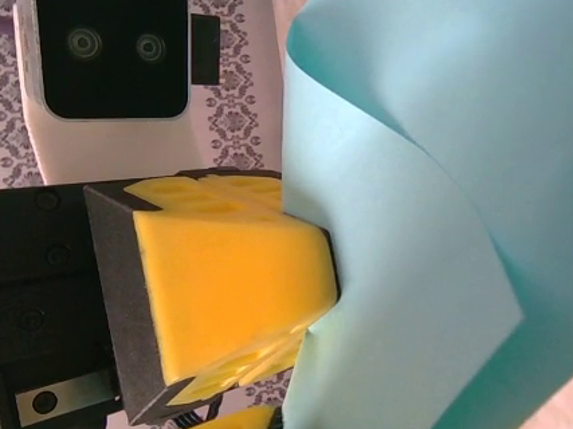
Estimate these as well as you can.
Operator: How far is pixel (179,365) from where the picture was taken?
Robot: Approx. 9.5 cm.
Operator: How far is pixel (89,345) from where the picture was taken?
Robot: Approx. 15.2 cm.
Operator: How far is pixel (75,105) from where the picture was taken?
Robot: Approx. 15.7 cm.
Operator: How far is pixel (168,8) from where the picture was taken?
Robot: Approx. 16.3 cm.
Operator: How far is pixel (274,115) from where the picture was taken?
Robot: Approx. 77.3 cm.
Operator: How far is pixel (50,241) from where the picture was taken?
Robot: Approx. 14.8 cm.
